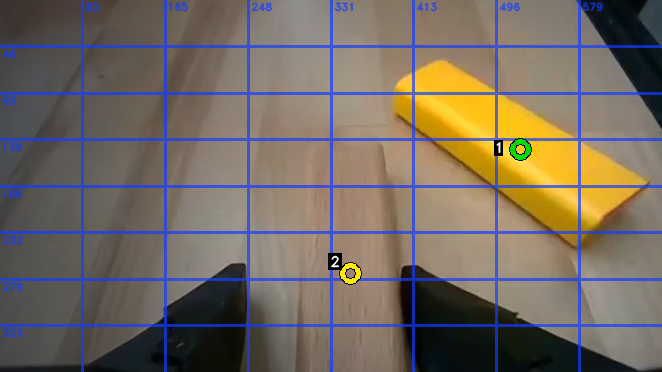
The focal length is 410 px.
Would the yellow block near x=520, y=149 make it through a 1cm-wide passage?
no
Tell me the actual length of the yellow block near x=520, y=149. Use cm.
8cm
